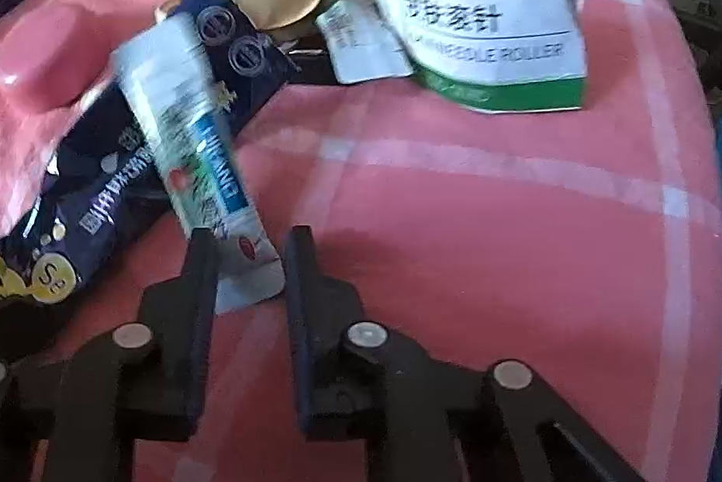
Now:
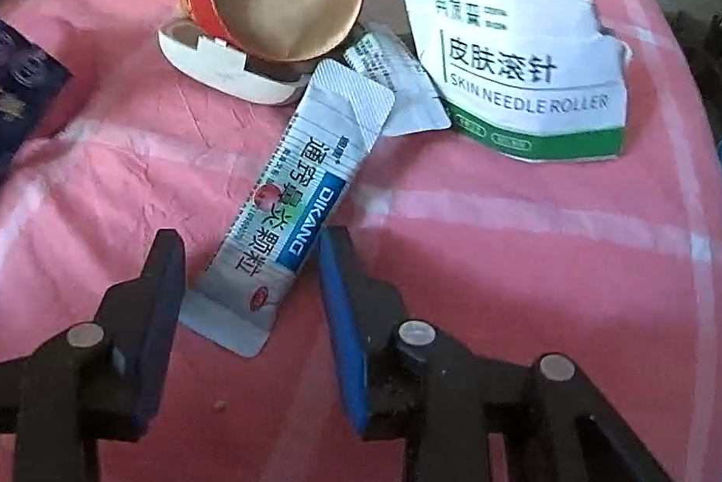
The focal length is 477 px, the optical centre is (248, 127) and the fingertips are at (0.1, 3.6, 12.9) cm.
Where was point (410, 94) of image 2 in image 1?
[371, 50]
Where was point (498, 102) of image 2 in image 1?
[451, 54]
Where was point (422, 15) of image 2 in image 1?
out of view
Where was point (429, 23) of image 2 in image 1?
out of view
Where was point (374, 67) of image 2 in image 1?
[338, 27]
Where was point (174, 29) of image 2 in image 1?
[171, 8]
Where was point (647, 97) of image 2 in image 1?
[625, 56]
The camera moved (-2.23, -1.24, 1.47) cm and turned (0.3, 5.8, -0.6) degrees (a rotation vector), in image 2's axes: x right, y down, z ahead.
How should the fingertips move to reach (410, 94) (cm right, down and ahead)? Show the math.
In image 1: (371, 50)
Lens distortion: small
Without the rotation = (371, 50) rotated by (-0.3, -5.8, 0.6) degrees = (321, 55)
Disparity in x = 321 - 410 = -89 px
Pixels from centre = 321 - 248 = 73 px
Depth = (focal length × move right - pixels from centre × move ahead) / disparity = (477 × (-2.23) - 73 × 1.47) / (-89) = (-1063.71 - 107.31) / (-89) = -1171.02 / (-89) = 13.2 cm
Right of the camera ≈ 4.7 cm
Down from the camera ≈ -1.0 cm
From the fingertips = (right, down, depth) - fingertips = (4.7, -1.0, 13.2) - (0.1, 3.6, 12.9) = (4.6, -4.6, 0.3) cm
Is that point where the fingertips would close? no
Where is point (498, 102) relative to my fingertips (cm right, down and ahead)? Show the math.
In image 1: (451, 54)
Lens distortion: too large to triangulate
Depth by eye ≈ 11.3 cm
Right of the camera ≈ 6.6 cm
Down from the camera ≈ -0.6 cm
From the fingertips = (right, down, depth) - fingertips = (6.6, -0.6, 11.3) - (0.1, 3.6, 12.9) = (6.5, -4.2, -1.6) cm
Is that point where the fingertips would close? no
